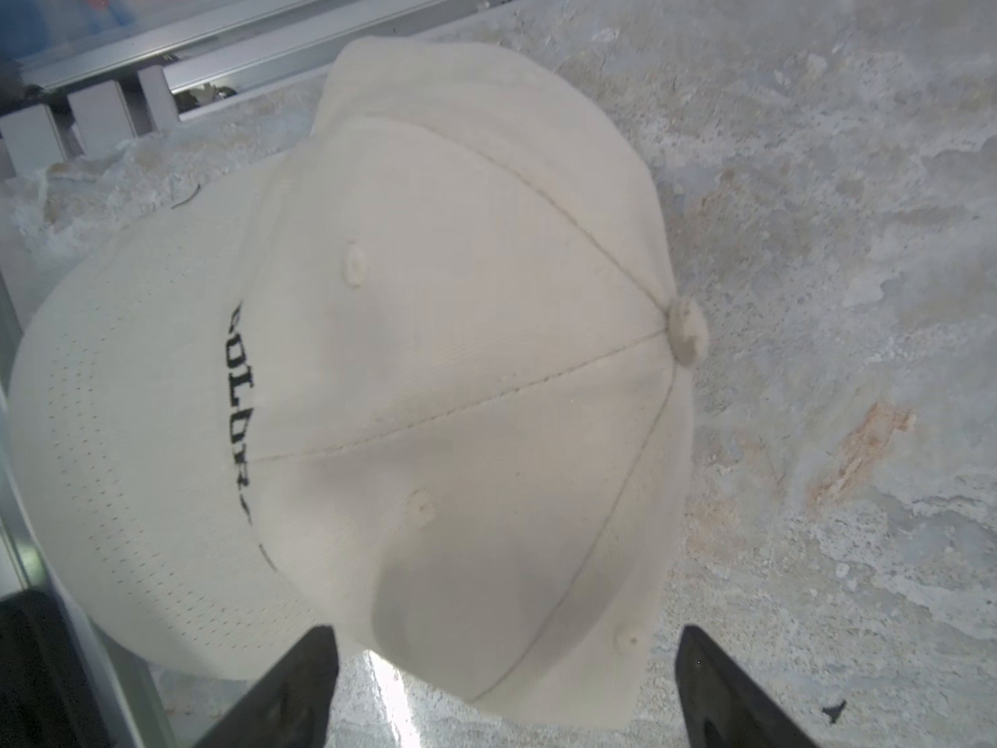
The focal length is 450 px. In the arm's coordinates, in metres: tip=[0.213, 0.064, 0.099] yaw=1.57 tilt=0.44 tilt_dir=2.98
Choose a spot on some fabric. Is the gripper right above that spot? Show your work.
Fabric: pixel (353, 388)
Spot straight below the gripper: (492, 510)
Gap right in the image: about -0.035 m
Gap up in the image: about 0.050 m
Image right, in the arm's axes = (cos(yaw), sin(yaw)) = (cos(1.57), sin(1.57)) = (0.001, 1.000)
Image up, in the arm's axes = (-sin(yaw), cos(yaw)) = (-1.000, 0.001)
Move = gap right * image right + gap up * image up = -0.035 * (0.001, 1.000) + 0.050 * (-1.000, 0.001) = (-0.050, -0.035) m
Target = tip + move = (0.213, 0.064) + (-0.050, -0.035) = (0.163, 0.029) m
Distance to move = sqrt((-0.050)^2 + (-0.035)^2) = 0.061 m
Lined up (within 0.02 m)? 0.061 >= 0.02, so no
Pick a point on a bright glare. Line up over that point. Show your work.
Bright glare: pixel (394, 701)
Spot straight below the gripper: (492, 510)
Gap right in the image: about -0.041 m
Gap up in the image: about -0.074 m
Image right, in the arm's axes = (cos(yaw), sin(yaw)) = (cos(1.57), sin(1.57)) = (0.001, 1.000)
Image up, in the arm's axes = (-sin(yaw), cos(yaw)) = (-1.000, 0.001)
Move = gap right * image right + gap up * image up = -0.041 * (0.001, 1.000) + (-0.074) * (-1.000, 0.001) = (0.074, -0.041) m
Target = tip + move = (0.213, 0.064) + (0.074, -0.041) = (0.287, 0.023) m
Distance to move = sqrt(0.074^2 + (-0.041)^2) = 0.085 m
Lined up before the move (within 0.02 m)? 0.085 >= 0.02, so no
